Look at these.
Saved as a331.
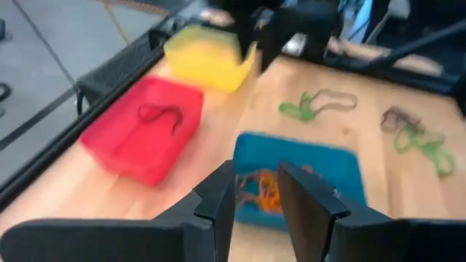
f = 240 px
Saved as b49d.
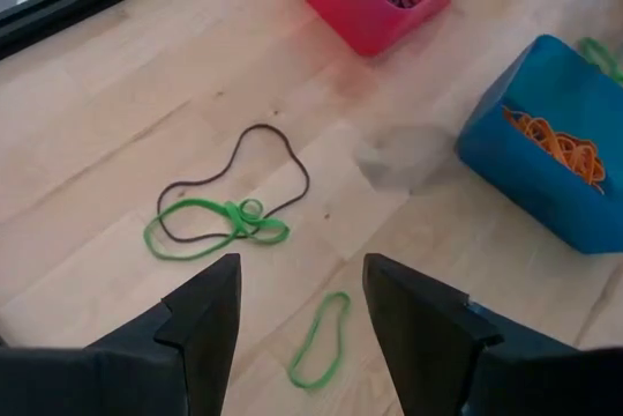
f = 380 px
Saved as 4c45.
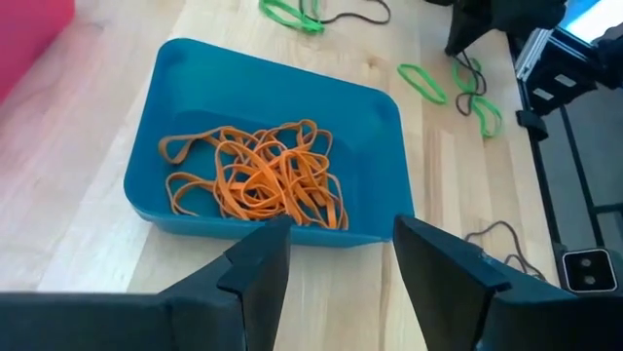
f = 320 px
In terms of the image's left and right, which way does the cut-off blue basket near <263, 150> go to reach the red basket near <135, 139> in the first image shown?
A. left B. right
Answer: A
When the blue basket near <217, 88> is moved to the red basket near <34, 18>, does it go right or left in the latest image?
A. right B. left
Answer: B
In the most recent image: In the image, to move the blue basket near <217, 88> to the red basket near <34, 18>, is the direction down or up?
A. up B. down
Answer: A
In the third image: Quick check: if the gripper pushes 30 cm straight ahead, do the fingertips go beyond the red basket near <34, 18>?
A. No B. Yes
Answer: B
